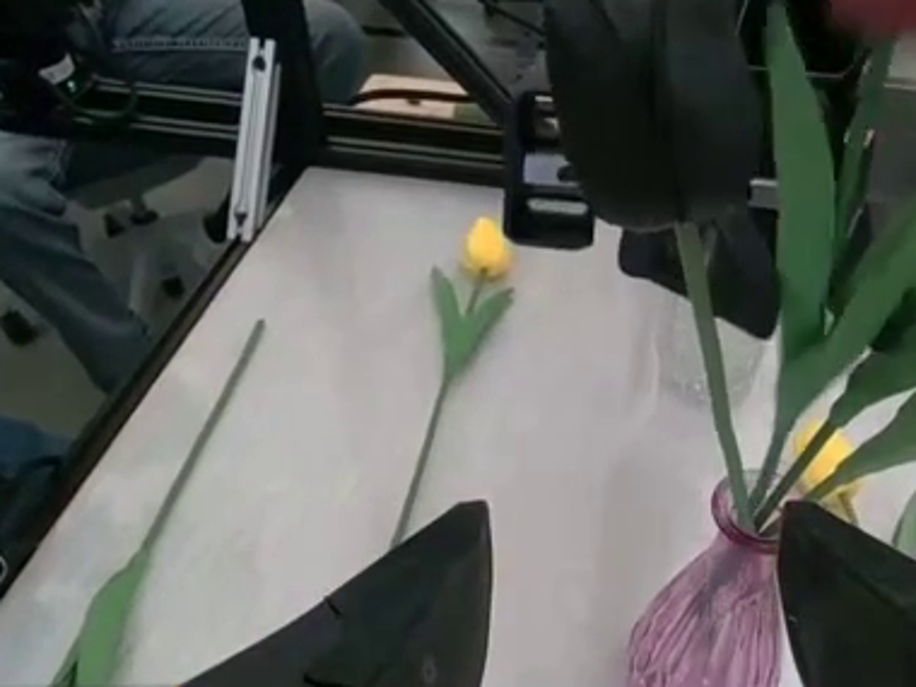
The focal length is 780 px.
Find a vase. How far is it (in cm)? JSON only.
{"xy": [705, 644], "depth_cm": 30.9}
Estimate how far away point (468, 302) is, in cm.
54.3
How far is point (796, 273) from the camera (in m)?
0.21
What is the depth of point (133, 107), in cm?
66.8
